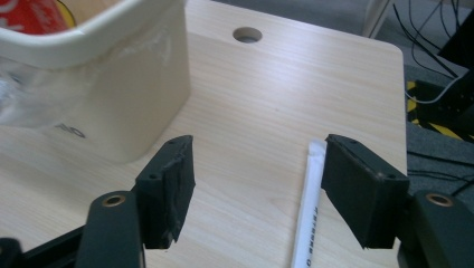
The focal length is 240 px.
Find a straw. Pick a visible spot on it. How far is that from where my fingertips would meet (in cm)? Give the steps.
Where the fingertips would meet: pixel (255, 148), depth: about 11.2 cm
Straw: pixel (309, 206), depth: about 22.6 cm
Ahead = object depth - fingertip depth = 22.6 - 11.2 = 11.4 cm
Right of the fingertips: about 5.9 cm
Down from the fingertips: about 6.1 cm
Total distance = sqrt(ahead^2 + right^2 + down^2) = sqrt(11.4^2 + 5.9^2 + 6.1^2) = 14.2 cm
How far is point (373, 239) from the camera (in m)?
0.071
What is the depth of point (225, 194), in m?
0.240
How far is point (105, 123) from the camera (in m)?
0.201
